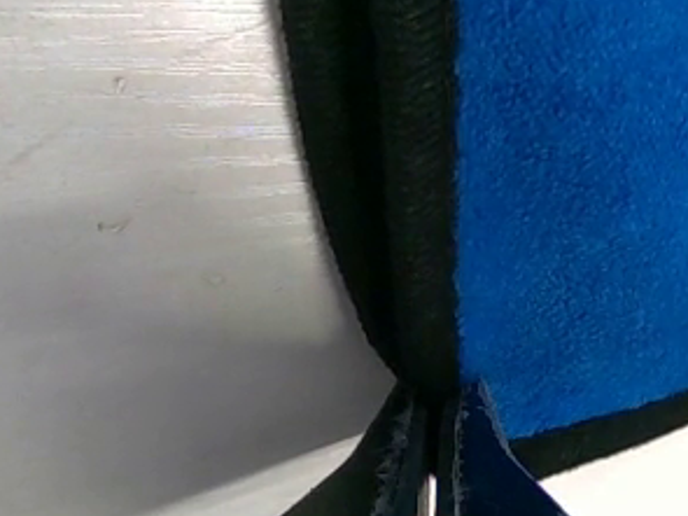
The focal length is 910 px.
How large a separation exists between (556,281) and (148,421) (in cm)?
6.3

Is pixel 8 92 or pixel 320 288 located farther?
pixel 320 288

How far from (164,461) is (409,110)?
0.204ft

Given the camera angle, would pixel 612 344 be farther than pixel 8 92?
Yes

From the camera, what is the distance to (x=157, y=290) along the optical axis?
4.62 inches

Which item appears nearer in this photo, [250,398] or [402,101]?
[402,101]

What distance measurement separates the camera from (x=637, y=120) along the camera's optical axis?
5.04 inches

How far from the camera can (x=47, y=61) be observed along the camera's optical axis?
9.6 cm

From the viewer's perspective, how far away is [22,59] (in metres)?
0.095

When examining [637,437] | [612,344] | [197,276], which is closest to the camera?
[197,276]

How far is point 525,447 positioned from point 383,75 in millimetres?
84

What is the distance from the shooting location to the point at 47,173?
0.338 ft

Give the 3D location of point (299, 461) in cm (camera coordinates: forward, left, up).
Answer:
(14.7, 0.7, -3.2)

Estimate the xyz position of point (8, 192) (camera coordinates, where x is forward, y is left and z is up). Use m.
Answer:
(0.103, 0.035, 0.007)

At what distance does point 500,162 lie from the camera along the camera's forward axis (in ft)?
0.400

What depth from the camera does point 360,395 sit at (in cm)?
14.4

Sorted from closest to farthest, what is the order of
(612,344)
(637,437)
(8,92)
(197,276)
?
(8,92), (197,276), (612,344), (637,437)

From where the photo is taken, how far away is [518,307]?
0.459ft

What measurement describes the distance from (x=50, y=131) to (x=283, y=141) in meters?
0.026

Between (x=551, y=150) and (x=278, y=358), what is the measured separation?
4.8 cm

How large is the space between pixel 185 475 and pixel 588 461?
0.082 meters

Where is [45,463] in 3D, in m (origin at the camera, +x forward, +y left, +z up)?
(0.126, 0.038, -0.027)

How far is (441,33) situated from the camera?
0.346 feet
